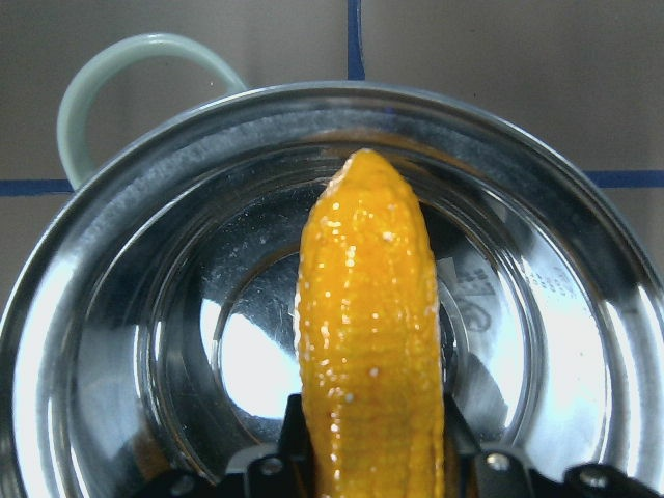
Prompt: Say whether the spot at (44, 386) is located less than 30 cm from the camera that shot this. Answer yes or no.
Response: yes

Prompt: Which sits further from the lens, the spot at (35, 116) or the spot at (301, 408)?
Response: The more distant is the spot at (35, 116).

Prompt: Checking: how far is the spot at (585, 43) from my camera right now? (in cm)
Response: Its depth is about 27.5 cm.

